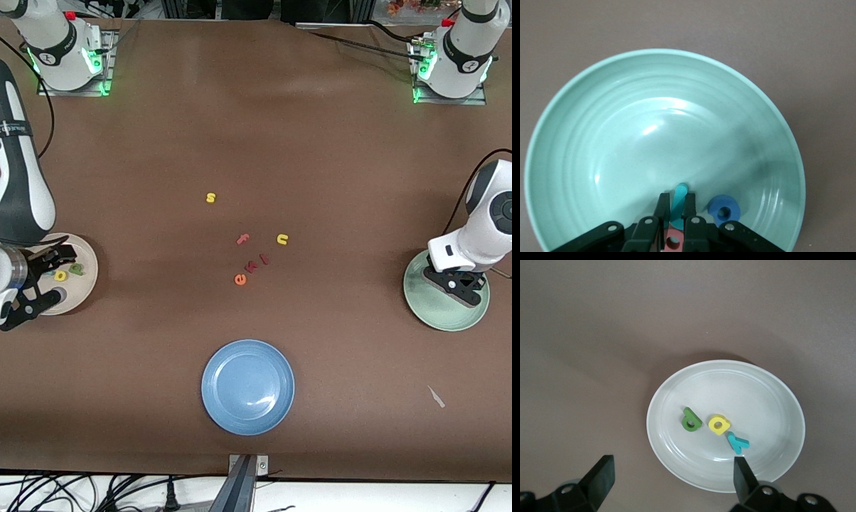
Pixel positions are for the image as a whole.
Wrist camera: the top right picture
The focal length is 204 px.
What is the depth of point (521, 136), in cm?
17.3
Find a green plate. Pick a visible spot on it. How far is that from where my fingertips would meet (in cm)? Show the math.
Where the fingertips would meet: at (677, 205), depth: about 16.4 cm
Green plate: at (624, 132), depth: about 16.1 cm
Ahead = object depth - fingertip depth = 16.1 - 16.4 = -0.3 cm
Right of the fingertips: about -4.1 cm
Down from the fingertips: about -5.9 cm
Total distance = sqrt(ahead^2 + right^2 + down^2) = sqrt((-0.3)^2 + (-4.1)^2 + (-5.9)^2) = 7.2 cm
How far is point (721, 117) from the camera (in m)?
0.151
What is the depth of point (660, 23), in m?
0.157
